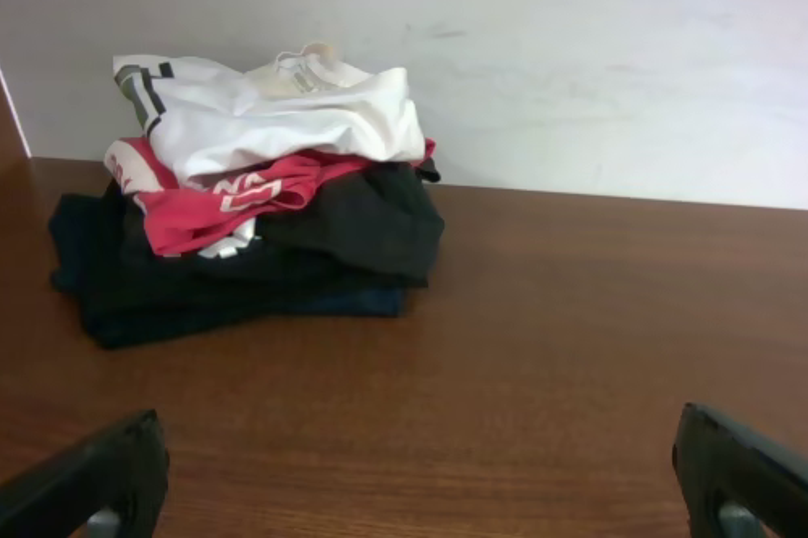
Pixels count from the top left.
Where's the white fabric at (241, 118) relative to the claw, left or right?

left

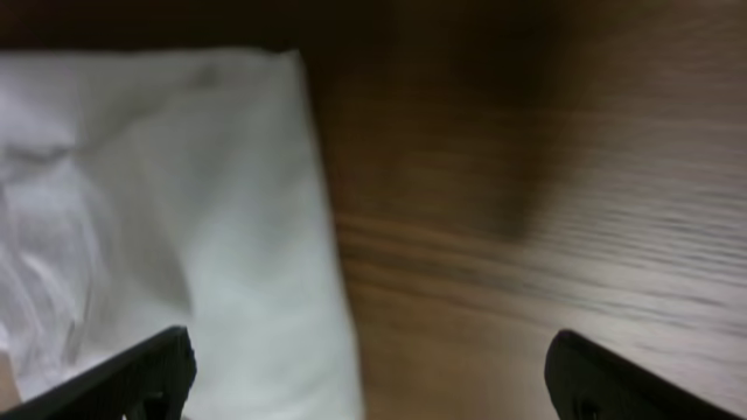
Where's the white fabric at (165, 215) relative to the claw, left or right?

left

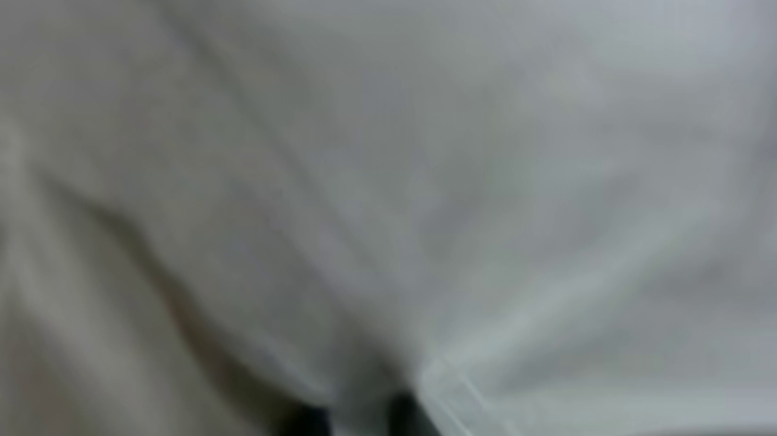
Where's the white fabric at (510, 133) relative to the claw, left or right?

right

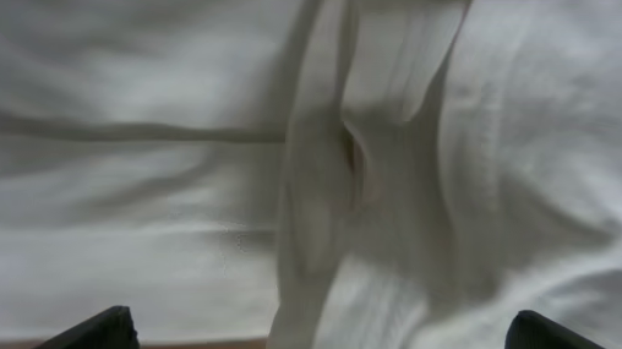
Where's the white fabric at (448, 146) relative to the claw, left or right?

right

